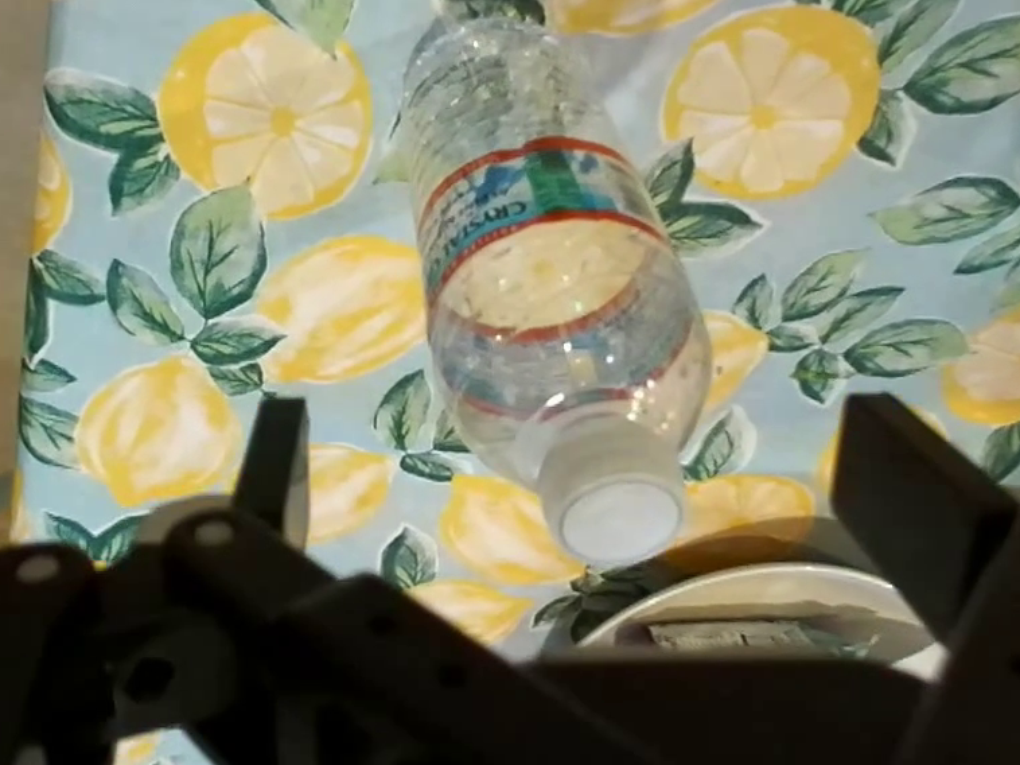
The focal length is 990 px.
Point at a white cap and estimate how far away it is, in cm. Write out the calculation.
Location: (610, 481)
Opposite edges: (594, 417), (628, 563)
Apparent span = sqrt((628 - 594)^2 + (563 - 417)^2) = 150 px
True span: about 3.0 cm
Distance from the camera = focal length * true span / apparent span = 990 * 3.0 / 150 = 19.8 cm
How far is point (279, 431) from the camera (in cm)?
14.2
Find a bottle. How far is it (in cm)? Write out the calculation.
Location: (568, 340)
Opposite edges: (428, 335), (669, 243)
Apparent span = sqrt((669 - 428)^2 + (335 - 243)^2) = 258 px
True span: about 5.8 cm
Distance from the camera = focal length * true span / apparent span = 990 * 5.8 / 258 = 22.3 cm
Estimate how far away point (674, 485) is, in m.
0.187
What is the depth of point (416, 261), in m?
0.385
